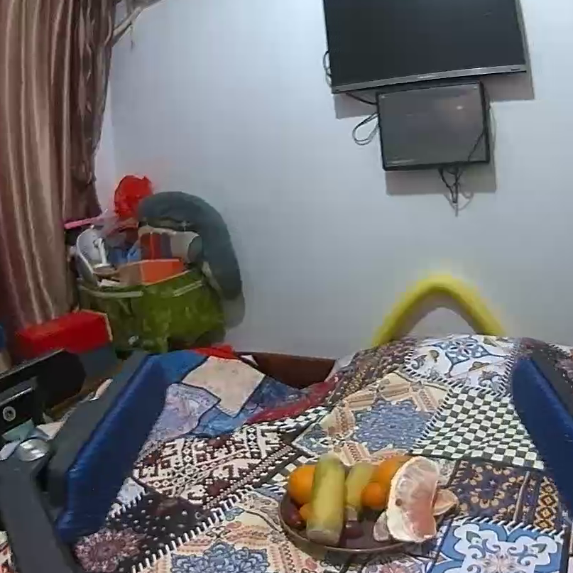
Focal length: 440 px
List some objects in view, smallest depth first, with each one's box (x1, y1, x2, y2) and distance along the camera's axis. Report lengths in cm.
1. peeled pomelo: [386, 457, 440, 542], 37.8 cm
2. brown fruit plate: [279, 496, 409, 555], 37.9 cm
3. orange fruit: [361, 481, 388, 511], 42.5 cm
4. orange fruit: [287, 464, 316, 507], 45.4 cm
5. small black monitor: [376, 82, 491, 170], 146.2 cm
6. yellow curved tube: [371, 273, 504, 346], 155.6 cm
7. green bag: [78, 269, 224, 352], 171.9 cm
8. red plastic bag: [114, 175, 153, 219], 203.9 cm

